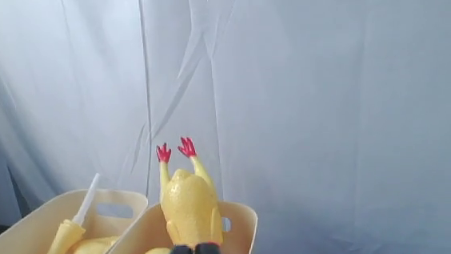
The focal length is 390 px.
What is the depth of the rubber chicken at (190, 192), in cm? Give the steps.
Actual span ≈ 8.4 cm
Endpoints: (160, 198), (214, 188)
Apparent span = √((214 - 160)² + (198 - 188)²) = 55 px
Distance = focal length · actual span / apparent span = 390 · 8.4 / 55 = 59.6 cm
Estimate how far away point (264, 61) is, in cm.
66.6
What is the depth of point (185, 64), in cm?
72.3
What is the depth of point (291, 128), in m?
0.69
